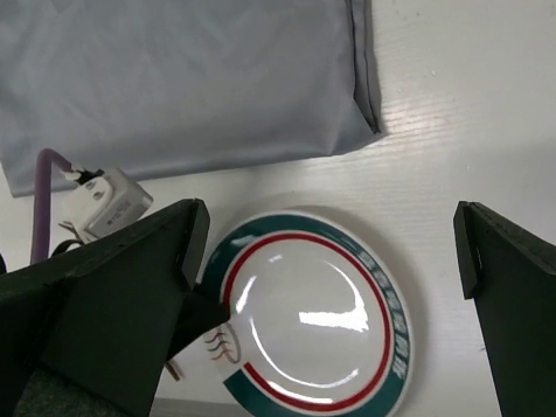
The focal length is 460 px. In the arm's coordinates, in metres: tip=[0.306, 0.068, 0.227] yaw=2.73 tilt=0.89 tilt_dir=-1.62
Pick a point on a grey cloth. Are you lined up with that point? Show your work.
Grey cloth: pixel (174, 21)
Going straight down, the gripper lands at: (454, 164)
Gap right in the picture ≈ -0.258 m
Gap up in the picture ≈ 0.125 m
Picture right, in the arm's axes = (cos(yaw), sin(yaw)) = (cos(2.73), sin(2.73)) = (-0.916, 0.400)
Picture up, in the arm's axes = (-sin(yaw), cos(yaw)) = (-0.400, -0.916)
Move = gap right × picture right + gap up × picture up = -0.258 × (-0.916, 0.400) + 0.125 × (-0.400, -0.916) = (0.186, -0.218) m
New position = tip + move = (0.306, 0.068) + (0.186, -0.218) = (0.492, -0.150) m
Length of the move = √(0.186² + (-0.218)²) = 0.287 m
Lined up (within 0.02 m)? 0.287 ≥ 0.02, so no
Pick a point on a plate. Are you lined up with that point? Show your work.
Plate: pixel (311, 353)
Going straight down, the gripper lands at: (454, 164)
Gap right in the picture ≈ -0.122 m
Gap up in the picture ≈ -0.171 m
Picture right, in the arm's axes = (cos(yaw), sin(yaw)) = (cos(2.73), sin(2.73)) = (-0.916, 0.400)
Picture up, in the arm's axes = (-sin(yaw), cos(yaw)) = (-0.400, -0.916)
Move = gap right × picture right + gap up × picture up = -0.122 × (-0.916, 0.400) + (-0.171) × (-0.400, -0.916) = (0.180, 0.108) m
New position = tip + move = (0.306, 0.068) + (0.180, 0.108) = (0.486, 0.176) m
Length of the move = √(0.180² + 0.108²) = 0.210 m
Lined up (within 0.02 m)? 0.210 ≥ 0.02, so no
